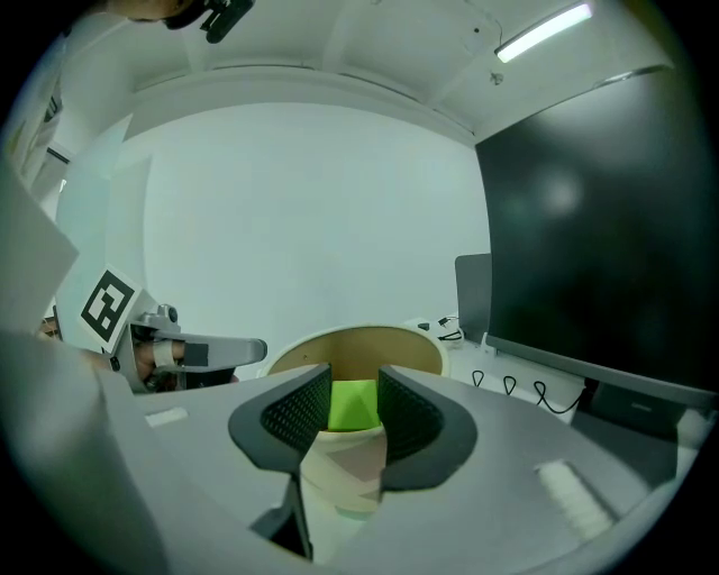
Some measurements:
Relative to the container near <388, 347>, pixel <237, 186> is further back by 0.68 m.
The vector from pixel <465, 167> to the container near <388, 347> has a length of 2.47 m.
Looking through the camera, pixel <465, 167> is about 1.67 m away.
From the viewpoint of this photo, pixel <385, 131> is 1.28 m away.
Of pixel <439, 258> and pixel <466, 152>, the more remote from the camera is pixel <466, 152>.
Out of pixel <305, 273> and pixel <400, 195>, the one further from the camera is pixel <400, 195>.
